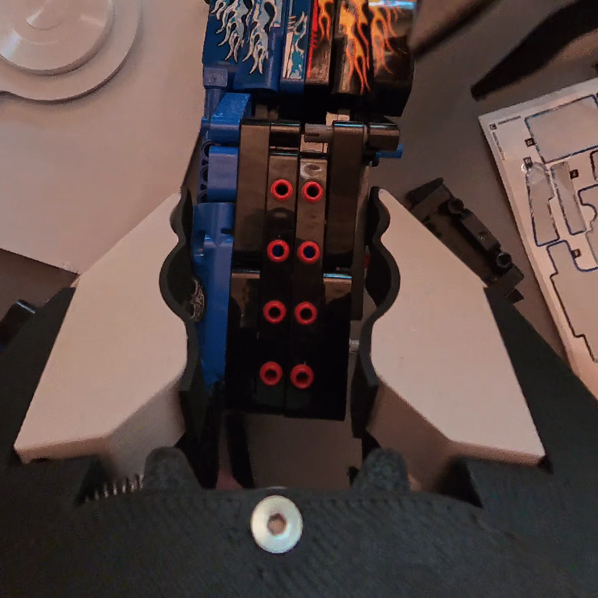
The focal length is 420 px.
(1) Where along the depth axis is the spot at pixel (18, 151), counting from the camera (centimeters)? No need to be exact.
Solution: 18 centimeters.
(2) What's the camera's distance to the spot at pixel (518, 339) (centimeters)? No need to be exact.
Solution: 8 centimeters.
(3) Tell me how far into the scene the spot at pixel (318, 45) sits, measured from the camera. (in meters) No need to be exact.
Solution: 0.12 meters.
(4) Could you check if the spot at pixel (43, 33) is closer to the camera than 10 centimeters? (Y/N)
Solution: N.
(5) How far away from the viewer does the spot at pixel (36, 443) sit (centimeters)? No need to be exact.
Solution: 6 centimeters.
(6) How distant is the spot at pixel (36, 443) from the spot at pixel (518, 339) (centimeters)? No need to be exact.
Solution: 8 centimeters.
